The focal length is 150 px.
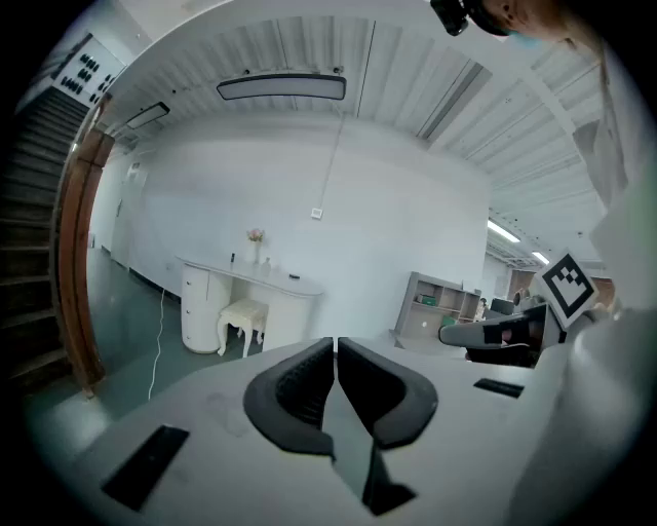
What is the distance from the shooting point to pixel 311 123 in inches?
44.23

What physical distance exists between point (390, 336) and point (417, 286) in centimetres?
45.9

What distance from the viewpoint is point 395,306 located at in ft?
3.836

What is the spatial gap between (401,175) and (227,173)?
1.556 meters

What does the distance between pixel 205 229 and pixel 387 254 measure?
1.625 metres

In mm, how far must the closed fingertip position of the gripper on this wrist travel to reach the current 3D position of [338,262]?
1066

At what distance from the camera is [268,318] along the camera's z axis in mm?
871

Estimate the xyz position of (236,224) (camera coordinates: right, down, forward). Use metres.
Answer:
(-0.796, -0.330, 1.201)

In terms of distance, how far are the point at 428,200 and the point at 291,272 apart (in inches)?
50.44

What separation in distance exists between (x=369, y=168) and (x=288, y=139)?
0.757 m

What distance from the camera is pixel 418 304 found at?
1.046m

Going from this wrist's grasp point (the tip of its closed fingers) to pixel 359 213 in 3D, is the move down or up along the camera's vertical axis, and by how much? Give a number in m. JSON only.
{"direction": "up", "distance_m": 0.435}

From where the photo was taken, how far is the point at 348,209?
1150mm

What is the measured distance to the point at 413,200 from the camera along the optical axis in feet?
3.684

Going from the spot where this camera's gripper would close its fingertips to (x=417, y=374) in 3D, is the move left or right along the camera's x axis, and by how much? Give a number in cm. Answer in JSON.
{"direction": "right", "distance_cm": 2.9}

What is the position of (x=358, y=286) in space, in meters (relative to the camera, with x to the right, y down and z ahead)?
(0.228, 0.181, 1.174)

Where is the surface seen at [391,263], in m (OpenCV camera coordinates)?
(0.485, 0.006, 1.154)

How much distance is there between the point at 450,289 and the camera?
110.4 cm

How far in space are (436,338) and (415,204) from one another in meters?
1.143

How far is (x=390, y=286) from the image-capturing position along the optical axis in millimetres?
1163

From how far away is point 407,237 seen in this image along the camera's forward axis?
1.140 m

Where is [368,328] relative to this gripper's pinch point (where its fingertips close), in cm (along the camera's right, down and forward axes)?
(30.8, 48.1, 107.8)
